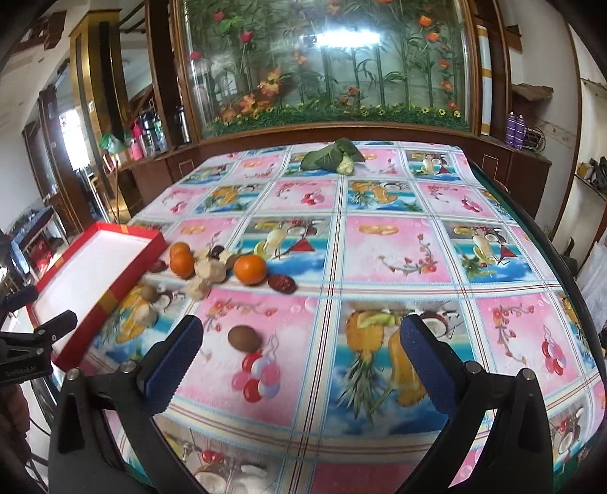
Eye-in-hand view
which is deeper the fruit-printed cloth near (x=379, y=247) or point (x=269, y=126)
Answer: point (x=269, y=126)
Find the distance between point (x=255, y=201) and the camera. Round it. Spell it out.
Answer: forty-one centimetres
Okay, the leafy green vegetable near (x=334, y=157) versus point (x=430, y=112): which one's closer to the camera?
Answer: the leafy green vegetable near (x=334, y=157)
Distance between point (x=451, y=393) and the leafy green vegetable near (x=334, y=157) please
Round it. Spell it out.
Answer: forty-seven centimetres
I'd like the distance from the camera to point (x=177, y=119). Round it. Spell it out.
Answer: one hundred thirty-four centimetres
